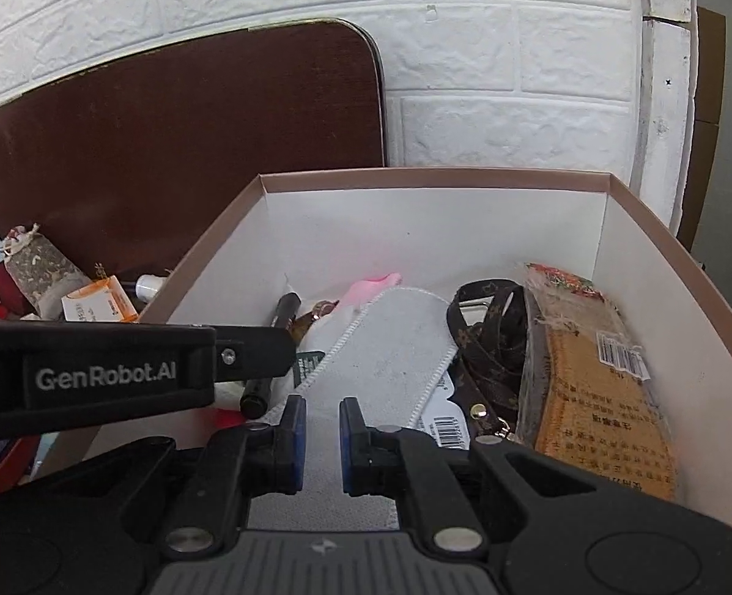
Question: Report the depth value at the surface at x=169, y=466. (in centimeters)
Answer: 7.8 cm

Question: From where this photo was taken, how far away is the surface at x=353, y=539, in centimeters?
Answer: 5.7 cm

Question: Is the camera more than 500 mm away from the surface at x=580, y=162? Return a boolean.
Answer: False

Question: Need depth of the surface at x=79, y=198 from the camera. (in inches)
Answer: 15.0 in

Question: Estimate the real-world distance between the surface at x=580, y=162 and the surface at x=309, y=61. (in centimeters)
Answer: 22.1 cm

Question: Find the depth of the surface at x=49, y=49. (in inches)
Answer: 13.1 in

